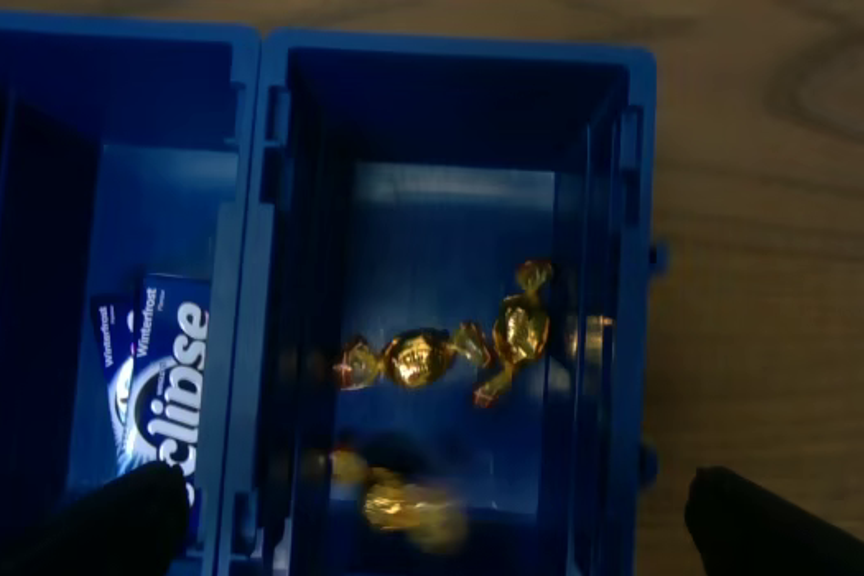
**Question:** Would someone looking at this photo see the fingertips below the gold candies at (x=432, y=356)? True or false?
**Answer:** True.

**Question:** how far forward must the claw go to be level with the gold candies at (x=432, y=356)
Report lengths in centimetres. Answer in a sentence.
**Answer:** The axial distance from the jaws to the gold candies at (x=432, y=356) is 9.2 centimetres.

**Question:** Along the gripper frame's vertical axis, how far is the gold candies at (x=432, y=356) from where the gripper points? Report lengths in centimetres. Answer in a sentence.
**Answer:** The up/down offset of the gold candies at (x=432, y=356) from the tool axis, in the gripper's frame, is 3.8 centimetres down.

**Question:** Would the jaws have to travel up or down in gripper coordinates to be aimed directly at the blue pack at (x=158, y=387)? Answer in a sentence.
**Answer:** To aim directly at the blue pack at (x=158, y=387), the end effector must shift, in its own frame, down.

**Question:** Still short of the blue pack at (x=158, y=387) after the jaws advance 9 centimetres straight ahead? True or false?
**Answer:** false

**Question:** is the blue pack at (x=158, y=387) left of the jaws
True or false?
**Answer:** true

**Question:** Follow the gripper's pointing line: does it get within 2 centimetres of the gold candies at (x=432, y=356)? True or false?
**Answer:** false

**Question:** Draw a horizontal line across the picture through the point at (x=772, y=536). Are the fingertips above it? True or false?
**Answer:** True.

